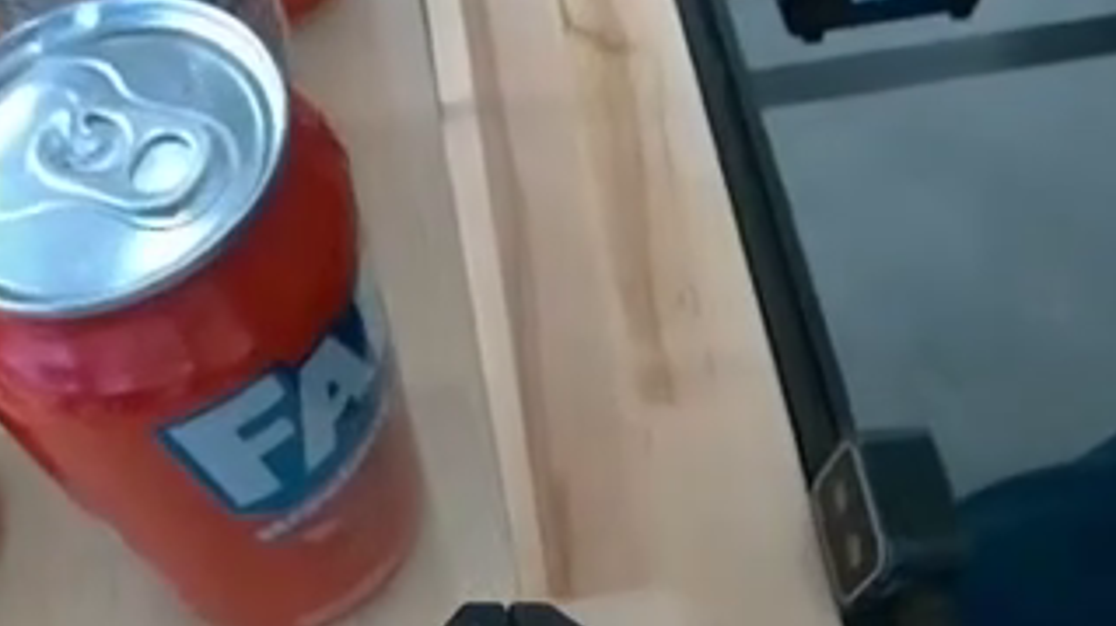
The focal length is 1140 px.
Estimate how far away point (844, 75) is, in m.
1.512
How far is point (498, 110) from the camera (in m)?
0.494
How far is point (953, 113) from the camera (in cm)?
146.2
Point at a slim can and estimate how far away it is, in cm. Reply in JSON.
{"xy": [117, 176], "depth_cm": 14.6}
